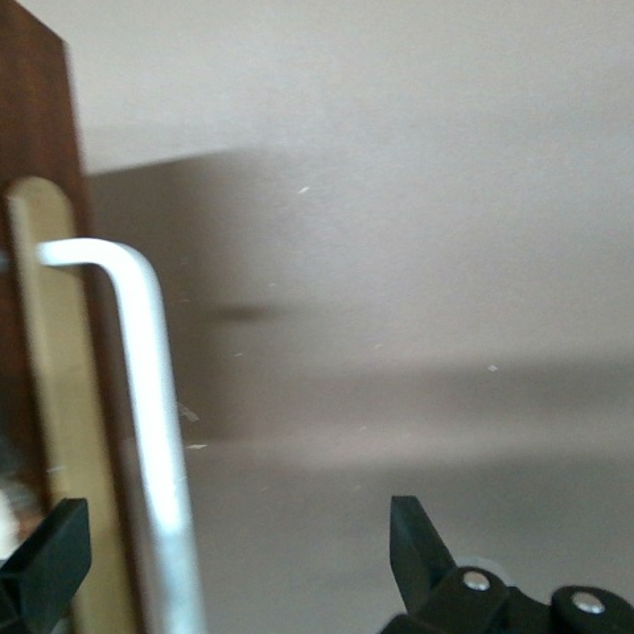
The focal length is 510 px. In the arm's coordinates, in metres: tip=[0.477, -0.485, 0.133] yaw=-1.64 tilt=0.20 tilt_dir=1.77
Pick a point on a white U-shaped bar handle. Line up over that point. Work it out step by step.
White U-shaped bar handle: at (131, 274)
Where the gripper would land: (300, 394)
Gap right in the image ≈ -0.032 m
Gap up in the image ≈ 0.078 m
Image right, in the arm's axes = (cos(yaw), sin(yaw)) = (cos(-1.64), sin(-1.64)) = (-0.069, -0.998)
Image up, in the arm's axes = (-sin(yaw), cos(yaw)) = (0.998, -0.069)
Move = gap right · image right + gap up · image up = -0.032 · (-0.069, -0.998) + 0.078 · (0.998, -0.069) = (0.080, 0.027) m
Goal = tip + move = (0.477, -0.485) + (0.080, 0.027) = (0.557, -0.458) m
Length of the move = √(0.080² + 0.027²) = 0.084 m
Lined up to begin with (within 0.02 m)? 0.084 ≥ 0.02, so no
